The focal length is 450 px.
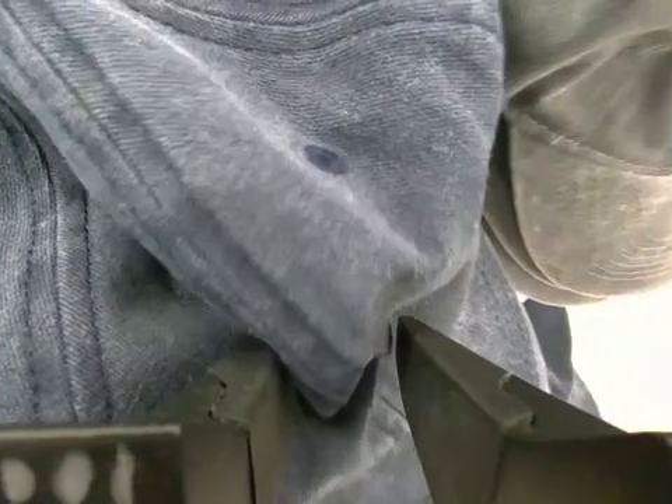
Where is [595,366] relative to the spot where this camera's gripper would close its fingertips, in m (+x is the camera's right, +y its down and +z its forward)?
(0.291, 0.110, 0.420)

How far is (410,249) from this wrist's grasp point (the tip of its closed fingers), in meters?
0.028

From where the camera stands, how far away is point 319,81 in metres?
0.098

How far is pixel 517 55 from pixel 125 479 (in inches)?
4.75

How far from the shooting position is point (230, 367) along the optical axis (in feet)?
0.250

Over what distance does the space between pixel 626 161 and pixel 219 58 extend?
0.130m

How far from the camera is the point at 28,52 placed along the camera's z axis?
80 millimetres

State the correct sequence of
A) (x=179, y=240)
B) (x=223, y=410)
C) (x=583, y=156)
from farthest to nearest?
1. (x=583, y=156)
2. (x=179, y=240)
3. (x=223, y=410)

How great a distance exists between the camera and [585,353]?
524 mm

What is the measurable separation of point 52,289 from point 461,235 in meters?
0.086

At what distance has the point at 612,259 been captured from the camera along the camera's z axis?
19.1 centimetres

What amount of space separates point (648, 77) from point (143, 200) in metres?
0.134

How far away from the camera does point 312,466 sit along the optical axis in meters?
0.094

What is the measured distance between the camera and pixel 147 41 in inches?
3.25

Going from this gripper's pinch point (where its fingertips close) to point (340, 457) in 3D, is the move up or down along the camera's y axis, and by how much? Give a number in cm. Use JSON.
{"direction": "down", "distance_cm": 2.3}

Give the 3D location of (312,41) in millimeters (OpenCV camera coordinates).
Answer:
(-5, -46, 98)

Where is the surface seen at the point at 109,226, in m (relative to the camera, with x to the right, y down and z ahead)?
(-0.045, -0.005, 0.088)

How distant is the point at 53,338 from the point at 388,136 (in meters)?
0.079

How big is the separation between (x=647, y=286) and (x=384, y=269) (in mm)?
175

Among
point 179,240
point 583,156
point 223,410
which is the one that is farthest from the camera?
point 583,156

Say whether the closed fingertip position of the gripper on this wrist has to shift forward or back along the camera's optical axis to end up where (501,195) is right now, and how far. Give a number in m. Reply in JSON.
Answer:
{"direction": "forward", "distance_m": 0.059}

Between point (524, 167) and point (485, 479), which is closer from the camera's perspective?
point (485, 479)

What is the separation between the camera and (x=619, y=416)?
532 millimetres

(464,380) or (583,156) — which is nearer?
(464,380)

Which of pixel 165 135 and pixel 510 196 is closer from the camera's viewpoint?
pixel 165 135

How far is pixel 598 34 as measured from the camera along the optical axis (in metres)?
0.105

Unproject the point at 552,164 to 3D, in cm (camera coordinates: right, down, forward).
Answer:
(6.9, -2.8, 15.0)
